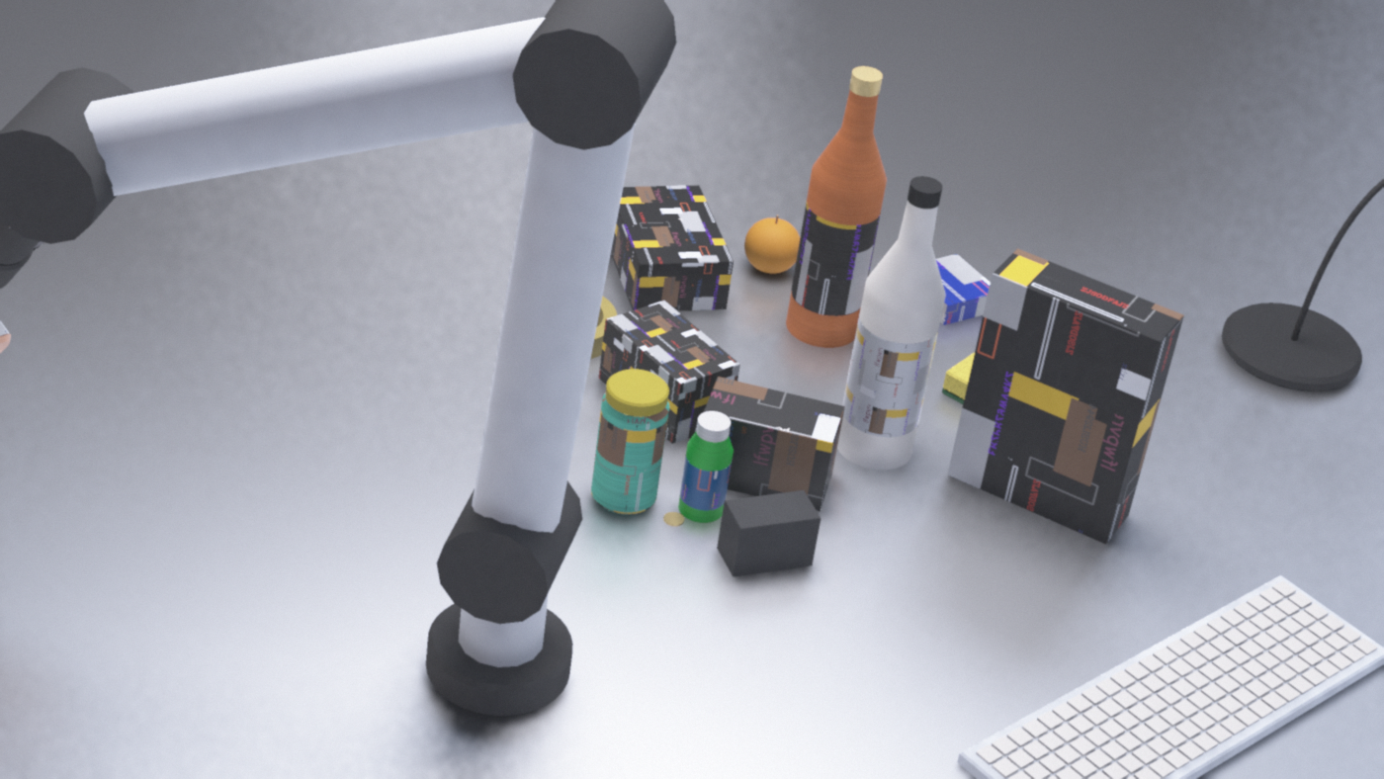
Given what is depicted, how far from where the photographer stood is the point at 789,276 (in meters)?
2.757

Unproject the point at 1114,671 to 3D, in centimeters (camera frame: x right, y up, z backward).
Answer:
(37.3, -24.9, -226.8)

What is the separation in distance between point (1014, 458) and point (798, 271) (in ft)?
1.076

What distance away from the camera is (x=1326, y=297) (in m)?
2.854

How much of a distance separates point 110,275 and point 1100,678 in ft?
3.534

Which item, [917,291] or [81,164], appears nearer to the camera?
[81,164]

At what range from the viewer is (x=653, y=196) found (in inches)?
107.87

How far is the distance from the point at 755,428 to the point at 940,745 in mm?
370

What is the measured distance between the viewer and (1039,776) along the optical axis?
7.029ft

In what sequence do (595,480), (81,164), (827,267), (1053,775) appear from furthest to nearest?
(827,267)
(595,480)
(1053,775)
(81,164)

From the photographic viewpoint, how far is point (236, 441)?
240.9 centimetres

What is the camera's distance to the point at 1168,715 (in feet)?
7.299

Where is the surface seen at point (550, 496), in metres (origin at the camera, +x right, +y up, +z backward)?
(-0.113, -0.086, -2.051)

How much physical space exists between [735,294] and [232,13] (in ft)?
2.575

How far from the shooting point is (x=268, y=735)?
209.8cm

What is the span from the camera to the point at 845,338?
265.6 centimetres

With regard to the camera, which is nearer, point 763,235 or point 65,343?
point 65,343
